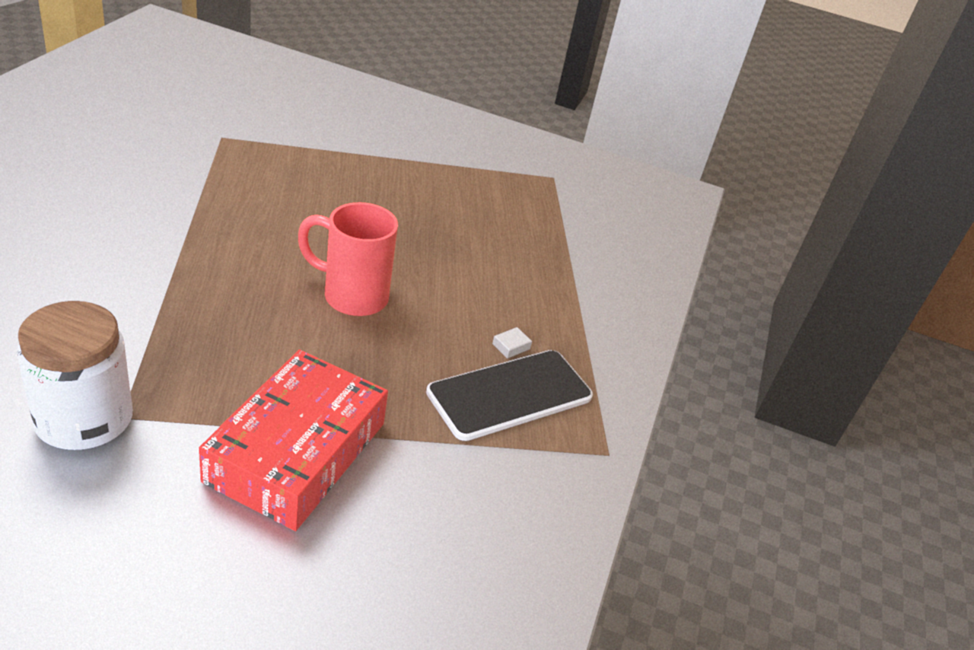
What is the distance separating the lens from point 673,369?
2350 mm

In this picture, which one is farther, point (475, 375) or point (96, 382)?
point (475, 375)

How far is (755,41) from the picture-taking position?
4303 millimetres

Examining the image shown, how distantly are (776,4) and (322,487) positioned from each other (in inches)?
187.21

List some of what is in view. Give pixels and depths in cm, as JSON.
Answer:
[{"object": "phone", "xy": [507, 394], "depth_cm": 86.2}, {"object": "box", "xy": [293, 438], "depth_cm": 72.9}]

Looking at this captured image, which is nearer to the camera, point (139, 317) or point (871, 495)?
point (139, 317)

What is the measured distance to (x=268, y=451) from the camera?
28.15 inches

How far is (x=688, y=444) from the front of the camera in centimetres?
214.9

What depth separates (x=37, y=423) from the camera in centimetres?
72.3

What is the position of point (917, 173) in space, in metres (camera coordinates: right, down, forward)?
(0.850, -0.298, 1.779)

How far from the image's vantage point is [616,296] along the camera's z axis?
102.8 cm

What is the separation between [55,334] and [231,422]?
149 mm

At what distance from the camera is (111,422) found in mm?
735

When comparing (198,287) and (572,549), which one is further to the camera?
(198,287)

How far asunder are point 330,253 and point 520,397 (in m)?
0.24

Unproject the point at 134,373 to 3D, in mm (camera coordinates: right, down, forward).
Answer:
(-320, 44, 816)

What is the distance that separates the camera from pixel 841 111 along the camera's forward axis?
3.83 m

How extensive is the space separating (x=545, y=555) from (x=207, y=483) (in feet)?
0.93
